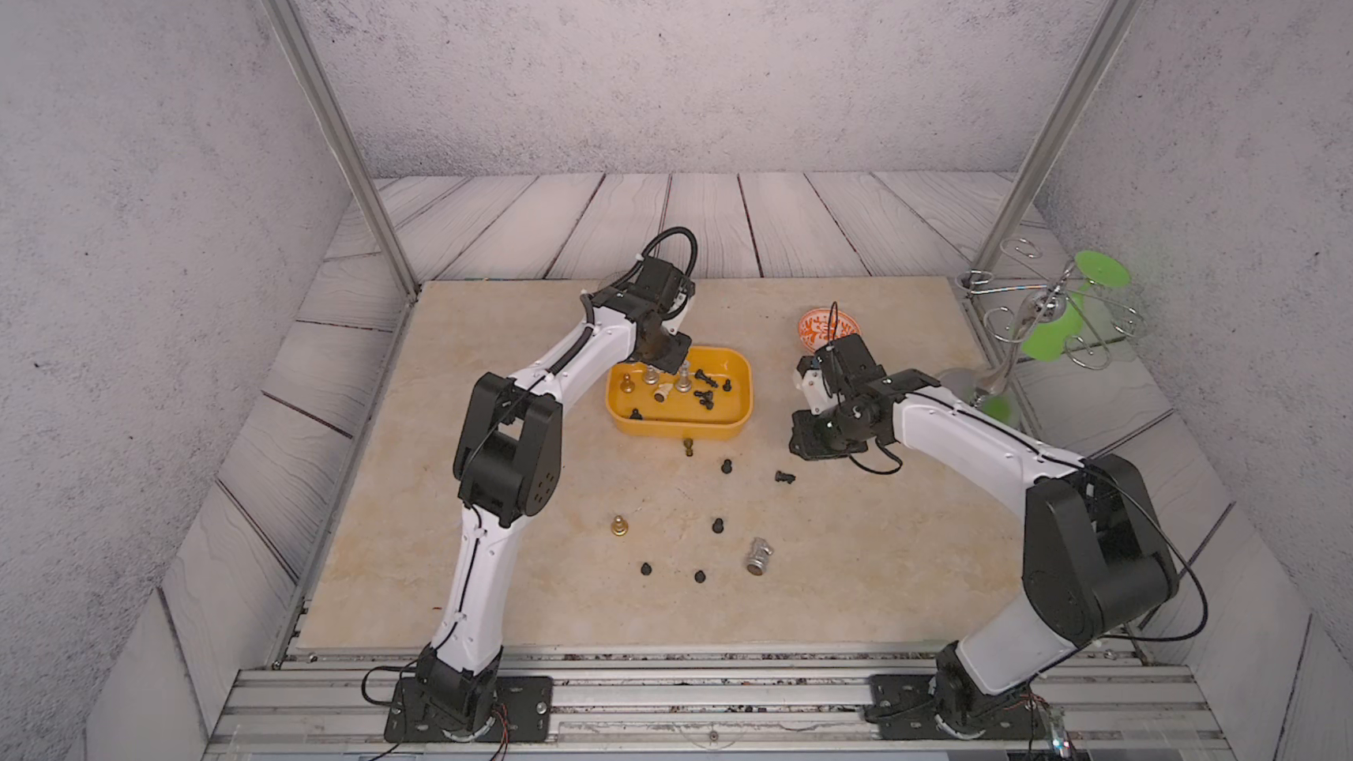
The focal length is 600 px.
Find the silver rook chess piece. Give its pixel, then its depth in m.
(760, 551), 0.869 m
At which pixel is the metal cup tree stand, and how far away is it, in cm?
(1061, 314), 82.1 cm
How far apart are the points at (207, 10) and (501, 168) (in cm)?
44.8
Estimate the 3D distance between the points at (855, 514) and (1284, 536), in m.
0.469
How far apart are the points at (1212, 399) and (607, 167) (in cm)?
92.7
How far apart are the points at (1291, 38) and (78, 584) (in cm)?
133.9
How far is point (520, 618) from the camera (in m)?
0.833
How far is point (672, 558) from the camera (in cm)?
87.5
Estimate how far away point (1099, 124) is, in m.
0.926
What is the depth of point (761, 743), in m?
0.729
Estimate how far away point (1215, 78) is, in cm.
72.8
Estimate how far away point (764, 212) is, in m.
1.152
